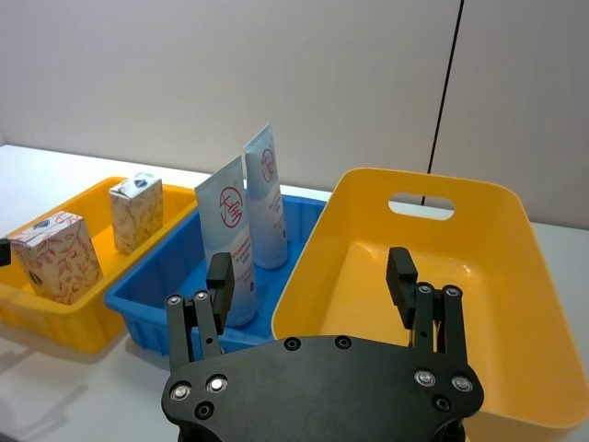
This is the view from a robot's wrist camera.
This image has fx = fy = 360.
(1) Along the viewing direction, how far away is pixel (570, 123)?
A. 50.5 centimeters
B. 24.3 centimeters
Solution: A
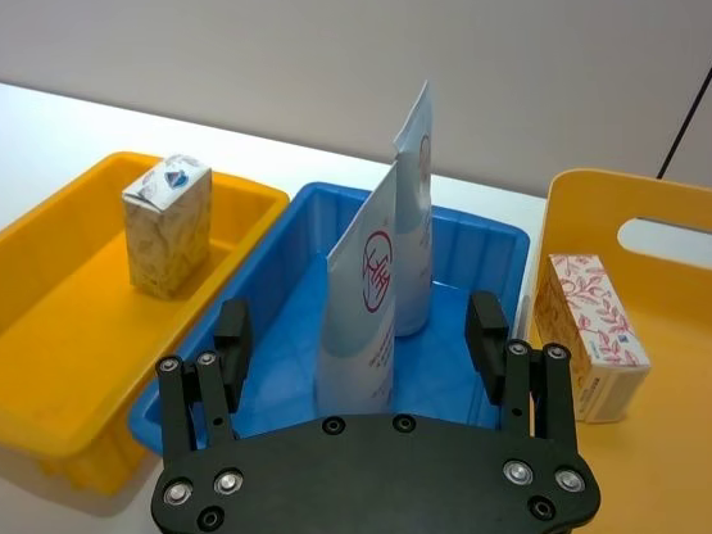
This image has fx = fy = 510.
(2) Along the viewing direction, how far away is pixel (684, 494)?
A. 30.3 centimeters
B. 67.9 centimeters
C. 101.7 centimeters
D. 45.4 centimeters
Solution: A
